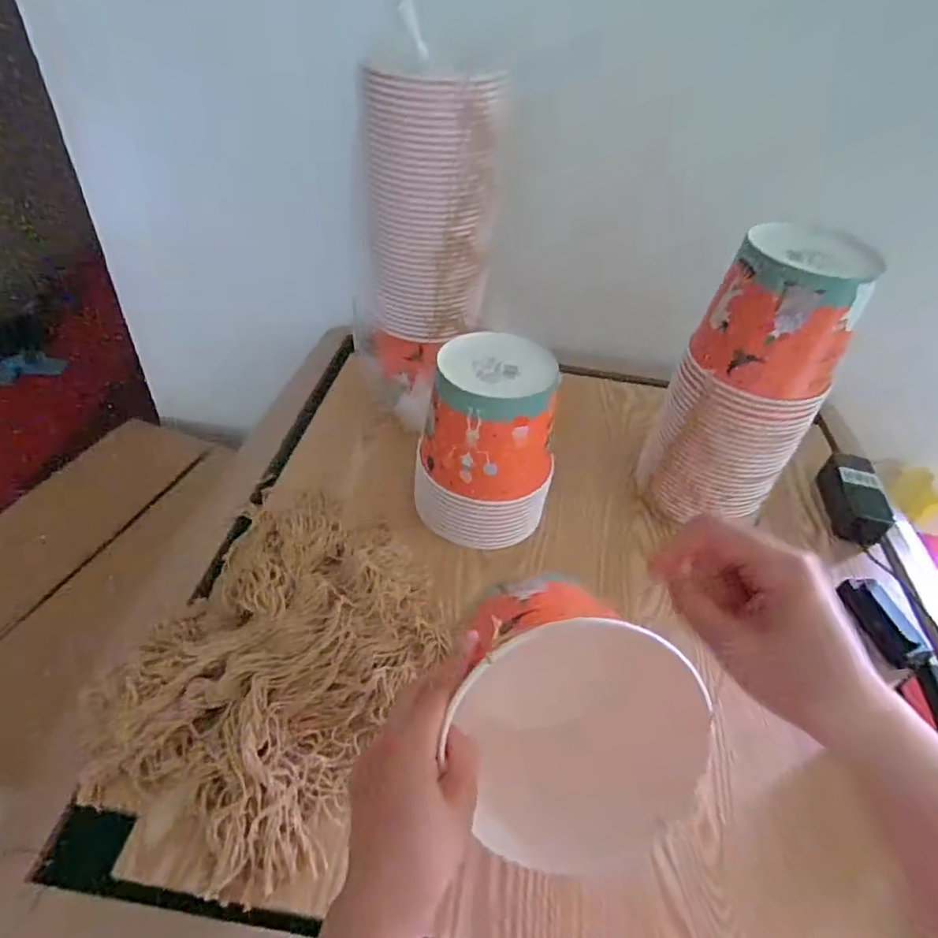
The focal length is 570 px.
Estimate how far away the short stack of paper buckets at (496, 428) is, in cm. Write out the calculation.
Edge pixels: (499, 332), (480, 550)
Physical size ≈ 25.8 cm
Apparent size = √((499 − 480)² + (550 − 332)²) = 219 px
Depth = focal length × physical size / apparent size = 570 × 25.8 / 219 = 67.2 cm
